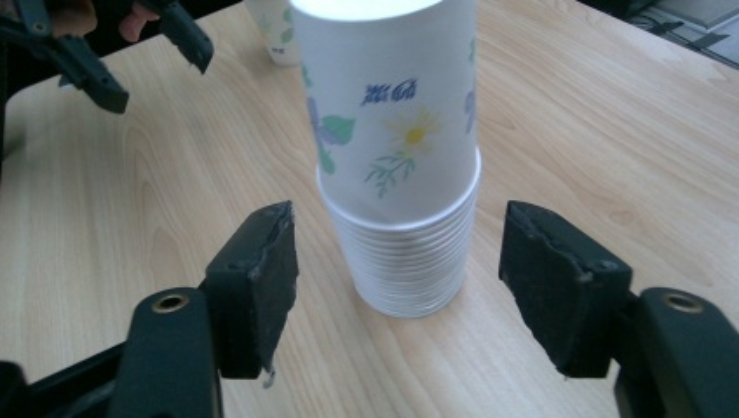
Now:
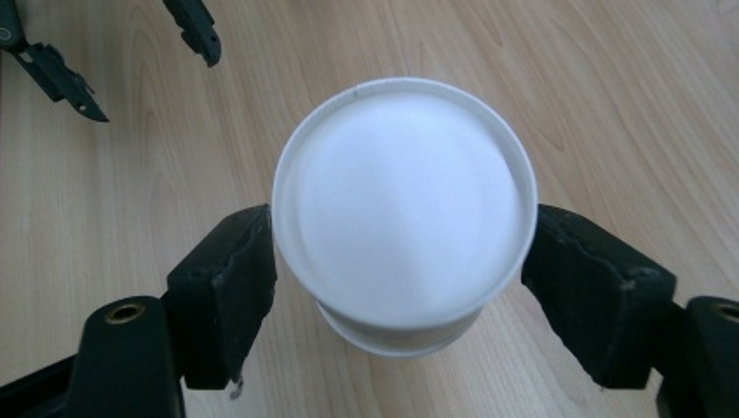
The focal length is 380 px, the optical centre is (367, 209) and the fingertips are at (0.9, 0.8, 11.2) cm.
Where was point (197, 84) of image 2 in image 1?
[187, 152]
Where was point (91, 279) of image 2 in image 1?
[91, 337]
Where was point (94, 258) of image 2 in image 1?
[94, 317]
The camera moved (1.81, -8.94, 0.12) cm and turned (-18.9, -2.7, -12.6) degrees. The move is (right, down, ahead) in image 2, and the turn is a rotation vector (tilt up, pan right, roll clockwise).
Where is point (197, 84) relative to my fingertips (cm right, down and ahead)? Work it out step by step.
Same point in image 1: (187, 152)
Lens distortion: small
Corrected for the turn = (187, 152) rotated by (18.9, 2.7, 12.6) degrees = (220, -27)
Disparity in y = -27 - 84 = -111 px
Pixels from centre = -27 - 209 = -236 px
Depth = (focal length × move down - pixels from centre × move ahead) / disparity = (380 × (-8.94) - (-236) × 0.12) / (-111) = (-3397.2 - (-28.32)) / (-111) = -3368.88 / (-111) = 30.4 cm
Right of the camera = (x - centre x) × depth / focal length = (197 - 367) × 30.4 / 380 = -13.6 cm
Down from the camera = (y - centre y) × depth / focal length = (84 - 209) × 30.4 / 380 = -10.0 cm
Offset = (right, down, depth) - fingertips = (-13.6, -10.0, 30.4) - (0.9, 0.8, 11.2) = (-14.5, -10.8, 19.2) cm
Is that point where the fingertips would close? no
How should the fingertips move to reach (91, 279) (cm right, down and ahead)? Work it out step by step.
Same point in image 1: (91, 337)
Lens distortion: small
Corrected for the turn = (91, 337) rotated by (18.9, 2.7, 12.6) degrees = (118, 149)
Disparity in y = 149 - 279 = -130 px
Pixels from centre = 149 - 209 = -60 px
Depth = (focal length × move down - pixels from centre × move ahead) / disparity = (380 × (-8.94) - (-60) × 0.12) / (-130) = (-3397.2 - (-7.2)) / (-130) = -3390 / (-130) = 26.1 cm
Right of the camera ≈ -19.2 cm
Down from the camera ≈ 4.8 cm
Offset = (right, down, depth) - fingertips = (-19.2, 4.8, 26.1) - (0.9, 0.8, 11.2) = (-20.1, 4.0, 14.9) cm
Is that point where the fingertips would close? no
